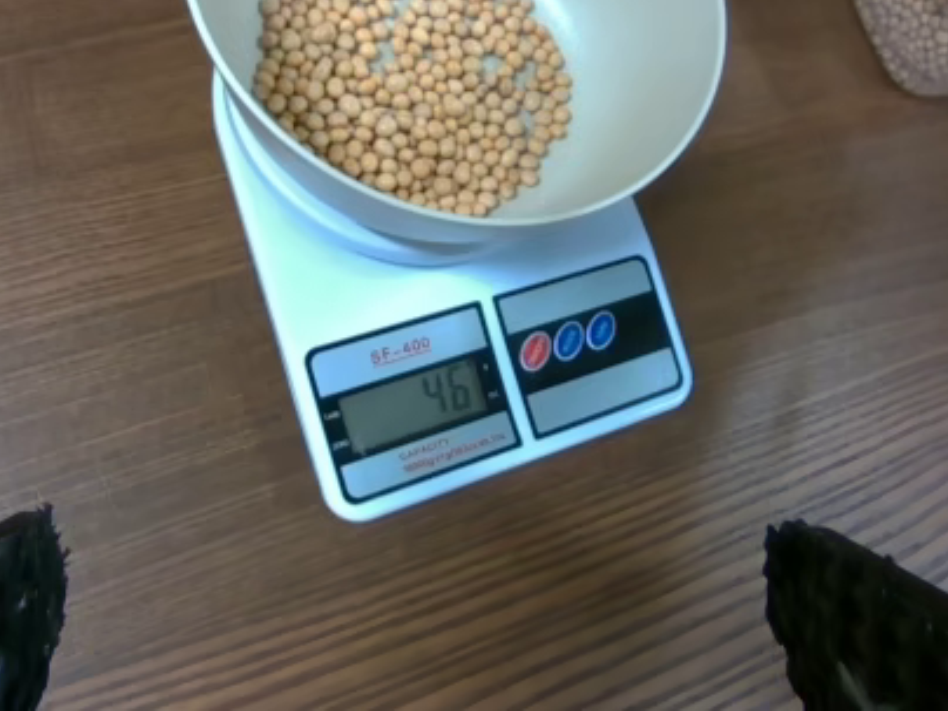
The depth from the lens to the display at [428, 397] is 27.2 centimeters.
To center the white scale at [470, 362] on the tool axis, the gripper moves 1.4 centimeters right and 7.4 centimeters down.
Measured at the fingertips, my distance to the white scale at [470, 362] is 18.4 centimeters.
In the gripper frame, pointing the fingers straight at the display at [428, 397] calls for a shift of 0.2 centimeters left and 8.2 centimeters down.
